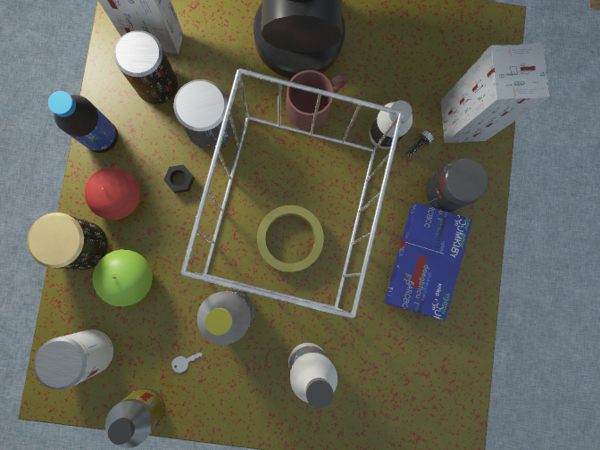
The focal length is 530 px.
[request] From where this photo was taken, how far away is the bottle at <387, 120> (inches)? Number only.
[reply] 30.0
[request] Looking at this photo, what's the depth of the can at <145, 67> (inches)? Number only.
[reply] 28.6
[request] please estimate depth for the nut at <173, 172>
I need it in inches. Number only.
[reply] 32.3
